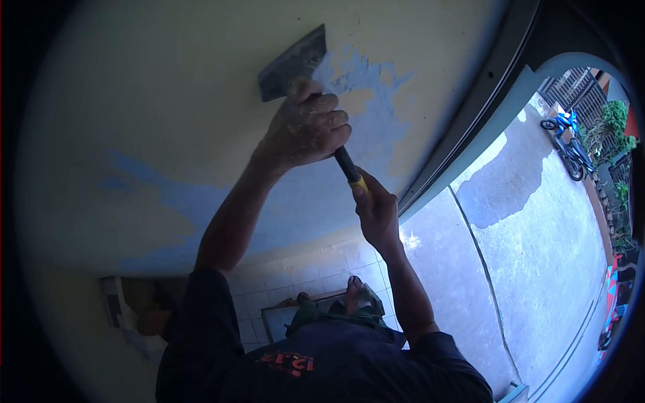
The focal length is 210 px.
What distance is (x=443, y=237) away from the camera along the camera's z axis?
87.13 inches

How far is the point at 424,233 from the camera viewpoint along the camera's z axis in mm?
2257

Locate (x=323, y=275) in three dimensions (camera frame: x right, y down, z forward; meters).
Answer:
(-0.069, 0.846, 2.092)

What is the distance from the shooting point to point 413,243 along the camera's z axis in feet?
7.177

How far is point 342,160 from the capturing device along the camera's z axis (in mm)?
272

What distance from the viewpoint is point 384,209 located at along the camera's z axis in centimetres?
31.0

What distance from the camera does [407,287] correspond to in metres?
0.330

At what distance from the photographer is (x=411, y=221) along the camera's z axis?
91.92 inches

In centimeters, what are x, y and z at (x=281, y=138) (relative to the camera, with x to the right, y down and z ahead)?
(-5.6, -6.7, 23.0)

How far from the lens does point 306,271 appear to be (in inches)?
83.84

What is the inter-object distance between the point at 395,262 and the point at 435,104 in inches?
12.57

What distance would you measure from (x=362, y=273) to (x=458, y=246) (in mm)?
1260

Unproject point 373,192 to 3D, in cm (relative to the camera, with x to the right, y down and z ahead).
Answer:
(6.6, -0.6, 30.8)

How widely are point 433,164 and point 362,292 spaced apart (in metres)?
1.112

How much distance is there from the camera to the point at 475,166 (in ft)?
8.962

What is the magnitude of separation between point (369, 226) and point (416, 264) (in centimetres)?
214.9
